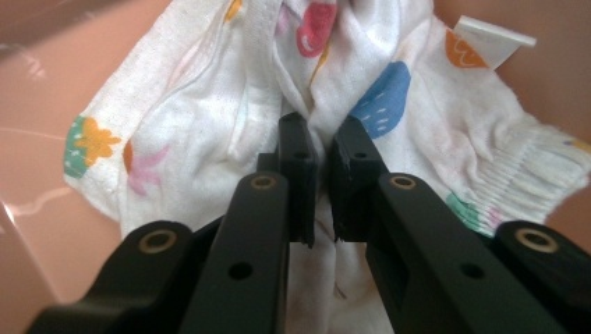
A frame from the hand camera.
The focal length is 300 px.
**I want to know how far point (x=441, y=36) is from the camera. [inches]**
5.0

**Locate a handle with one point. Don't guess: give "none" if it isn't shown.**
none

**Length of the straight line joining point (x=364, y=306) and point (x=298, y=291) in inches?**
0.9

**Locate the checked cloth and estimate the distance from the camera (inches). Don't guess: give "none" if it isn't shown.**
none

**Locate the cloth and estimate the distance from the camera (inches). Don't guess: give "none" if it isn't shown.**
(x=211, y=105), 4.2 in

